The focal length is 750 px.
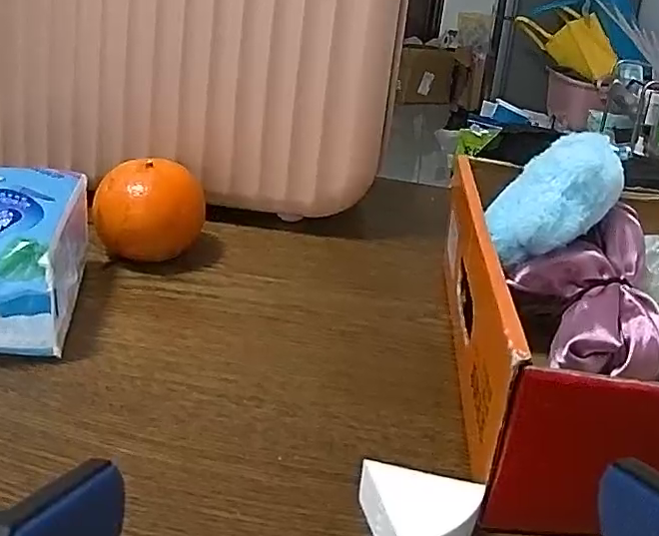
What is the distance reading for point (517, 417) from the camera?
0.754ft

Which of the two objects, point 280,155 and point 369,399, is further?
point 280,155

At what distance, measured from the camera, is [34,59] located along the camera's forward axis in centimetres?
43.8

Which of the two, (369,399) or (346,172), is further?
(346,172)

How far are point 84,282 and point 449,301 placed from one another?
0.198 meters

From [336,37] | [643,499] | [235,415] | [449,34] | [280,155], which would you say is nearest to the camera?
[643,499]

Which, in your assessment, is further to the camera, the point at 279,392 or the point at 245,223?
the point at 245,223

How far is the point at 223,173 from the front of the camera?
461 mm

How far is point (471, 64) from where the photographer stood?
13.138ft

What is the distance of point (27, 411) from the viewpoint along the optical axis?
288 mm

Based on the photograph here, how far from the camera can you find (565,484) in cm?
23.9

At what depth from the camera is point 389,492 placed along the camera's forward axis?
0.240m

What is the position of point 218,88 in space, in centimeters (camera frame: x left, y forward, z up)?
(6.8, 43.9, 10.8)

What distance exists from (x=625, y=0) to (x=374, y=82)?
2300mm

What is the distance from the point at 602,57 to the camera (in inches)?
95.18

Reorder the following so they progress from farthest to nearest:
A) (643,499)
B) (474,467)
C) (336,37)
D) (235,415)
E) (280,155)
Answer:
(280,155) > (336,37) > (235,415) > (474,467) > (643,499)

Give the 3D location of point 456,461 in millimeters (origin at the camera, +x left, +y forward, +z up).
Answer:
(-51, 289, -77)

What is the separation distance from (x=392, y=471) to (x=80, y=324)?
0.596 feet

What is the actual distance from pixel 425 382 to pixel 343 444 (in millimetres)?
63

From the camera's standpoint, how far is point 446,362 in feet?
1.167

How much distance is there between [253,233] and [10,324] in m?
0.192

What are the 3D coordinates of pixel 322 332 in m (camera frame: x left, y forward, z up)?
(0.004, 0.370, -0.032)

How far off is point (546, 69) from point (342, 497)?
2789 millimetres
